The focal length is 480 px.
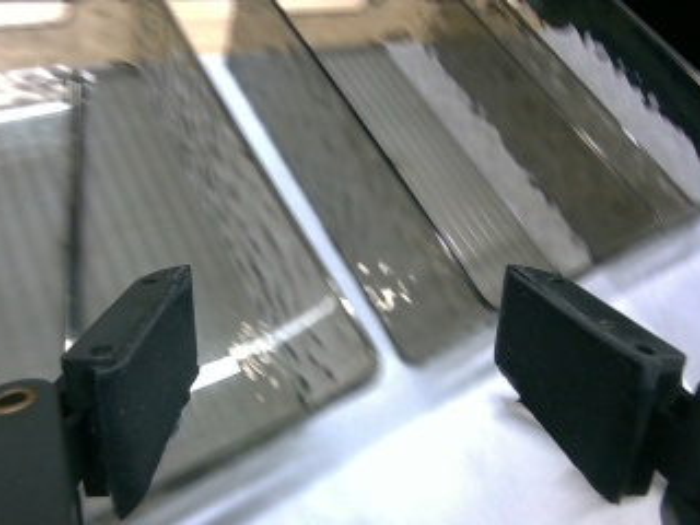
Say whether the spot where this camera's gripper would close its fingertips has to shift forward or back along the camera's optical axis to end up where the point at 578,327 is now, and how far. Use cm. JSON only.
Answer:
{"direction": "back", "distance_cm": 3.5}

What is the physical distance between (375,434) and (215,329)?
3.74 inches

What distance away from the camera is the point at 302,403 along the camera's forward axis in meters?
0.229

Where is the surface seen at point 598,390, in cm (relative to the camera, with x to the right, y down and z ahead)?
(3.8, 2.0, 7.6)

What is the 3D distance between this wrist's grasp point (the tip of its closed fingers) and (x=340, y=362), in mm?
83

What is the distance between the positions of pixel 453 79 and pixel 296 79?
0.497 ft

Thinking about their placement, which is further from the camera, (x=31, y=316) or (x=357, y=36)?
(x=357, y=36)

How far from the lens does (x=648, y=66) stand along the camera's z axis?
44.2 cm

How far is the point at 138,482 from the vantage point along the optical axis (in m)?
0.069

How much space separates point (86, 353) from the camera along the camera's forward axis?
6.4cm

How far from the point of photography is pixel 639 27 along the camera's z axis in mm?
440

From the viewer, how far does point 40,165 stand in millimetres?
241

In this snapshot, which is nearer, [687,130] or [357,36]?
[357,36]

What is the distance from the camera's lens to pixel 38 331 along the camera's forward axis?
20.1 centimetres

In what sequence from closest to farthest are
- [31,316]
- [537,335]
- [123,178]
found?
[537,335] → [31,316] → [123,178]

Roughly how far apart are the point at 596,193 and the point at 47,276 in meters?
0.314

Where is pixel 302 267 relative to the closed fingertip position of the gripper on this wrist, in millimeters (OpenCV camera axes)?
(-19, -5, 78)

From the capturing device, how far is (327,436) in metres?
0.228

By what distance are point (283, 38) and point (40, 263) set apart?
0.176 meters

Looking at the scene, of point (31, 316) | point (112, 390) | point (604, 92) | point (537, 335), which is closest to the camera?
point (112, 390)

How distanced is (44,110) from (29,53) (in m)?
0.037

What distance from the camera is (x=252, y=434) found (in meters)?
0.214

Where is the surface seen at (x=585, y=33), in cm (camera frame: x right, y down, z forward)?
(22.6, -22.1, 47.7)

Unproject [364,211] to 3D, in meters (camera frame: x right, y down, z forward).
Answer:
(0.007, -0.027, 0.251)

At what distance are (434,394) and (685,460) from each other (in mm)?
201

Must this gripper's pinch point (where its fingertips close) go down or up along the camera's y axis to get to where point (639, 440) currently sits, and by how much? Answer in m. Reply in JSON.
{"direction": "down", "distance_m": 0.018}

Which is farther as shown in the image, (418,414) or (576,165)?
(576,165)
